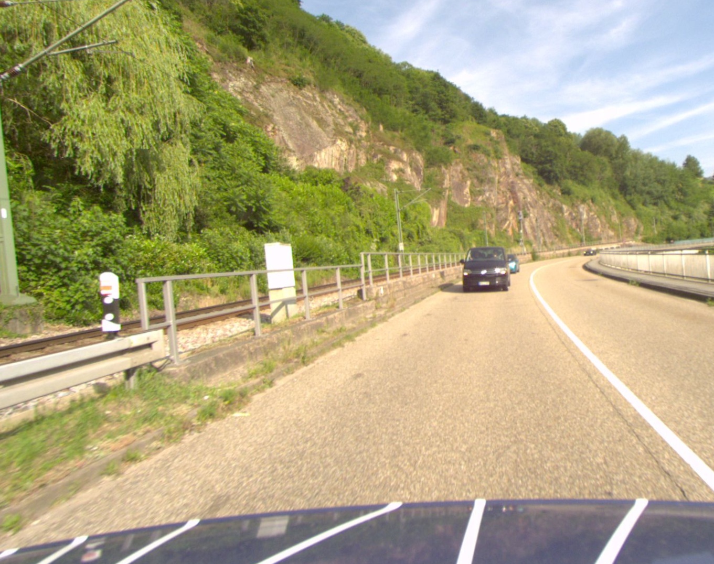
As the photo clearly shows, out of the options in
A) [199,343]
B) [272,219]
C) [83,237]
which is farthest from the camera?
[272,219]

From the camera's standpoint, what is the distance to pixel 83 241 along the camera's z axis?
15.3 m

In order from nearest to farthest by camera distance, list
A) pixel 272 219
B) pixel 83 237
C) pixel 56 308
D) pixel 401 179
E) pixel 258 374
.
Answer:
pixel 258 374, pixel 56 308, pixel 83 237, pixel 272 219, pixel 401 179

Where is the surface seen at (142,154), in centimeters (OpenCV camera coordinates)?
(-785, -501, 2123)

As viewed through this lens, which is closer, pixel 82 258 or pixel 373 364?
pixel 373 364

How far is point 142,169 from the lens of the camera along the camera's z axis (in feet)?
69.2

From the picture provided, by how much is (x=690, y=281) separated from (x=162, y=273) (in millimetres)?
18479

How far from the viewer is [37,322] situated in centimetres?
1268

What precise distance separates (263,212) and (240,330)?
70.2ft

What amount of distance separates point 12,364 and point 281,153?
40610 mm

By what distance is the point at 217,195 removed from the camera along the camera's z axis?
2558 centimetres

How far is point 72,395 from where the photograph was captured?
486 centimetres

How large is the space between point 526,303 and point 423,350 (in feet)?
24.1

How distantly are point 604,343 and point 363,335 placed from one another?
15.9 feet

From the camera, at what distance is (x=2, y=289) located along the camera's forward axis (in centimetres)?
1263

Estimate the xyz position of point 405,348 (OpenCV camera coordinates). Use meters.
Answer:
(1.00, 1.24, 9.04)

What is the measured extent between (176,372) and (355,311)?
236 inches

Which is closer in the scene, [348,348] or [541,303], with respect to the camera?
[348,348]

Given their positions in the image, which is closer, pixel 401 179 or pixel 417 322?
pixel 417 322

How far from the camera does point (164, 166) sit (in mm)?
21353

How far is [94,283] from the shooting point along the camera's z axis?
1487 centimetres

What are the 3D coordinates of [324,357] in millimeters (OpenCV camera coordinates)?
(-402, 1229, 8325)

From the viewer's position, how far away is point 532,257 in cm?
6320
